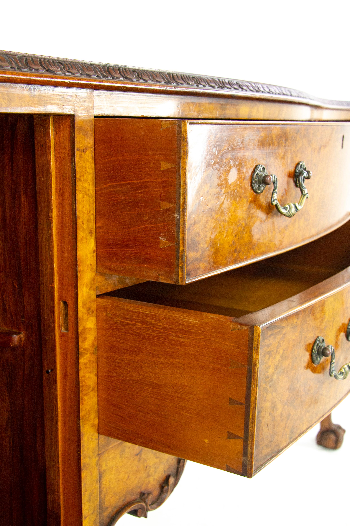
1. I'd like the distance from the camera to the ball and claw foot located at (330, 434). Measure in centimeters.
Around 191.1 centimeters.
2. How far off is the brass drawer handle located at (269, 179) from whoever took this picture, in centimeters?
Around 108.0 centimeters.
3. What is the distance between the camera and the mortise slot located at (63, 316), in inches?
Around 41.6 inches.
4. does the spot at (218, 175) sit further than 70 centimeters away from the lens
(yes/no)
Yes.
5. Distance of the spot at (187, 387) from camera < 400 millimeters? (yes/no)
No.
